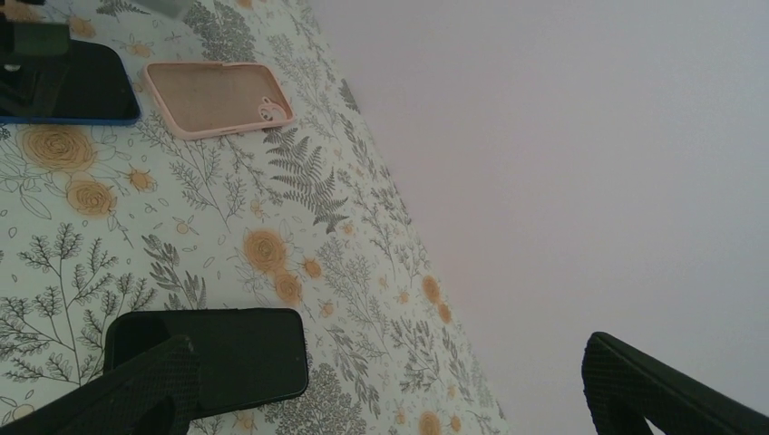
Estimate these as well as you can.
Question: Need the left-right offset of the black phone case at (236, 337) wrt the fingertips.
Answer: 12.6 cm left to line up with the black phone case at (236, 337).

Question: sideways offset the pink case at (219, 99) vs gripper
Answer: From here, 17.9 cm left.

Question: How far ahead of the fingertips, in the direction they point, is the black phone case at (236, 337)?
Answer: The black phone case at (236, 337): 16.4 cm.

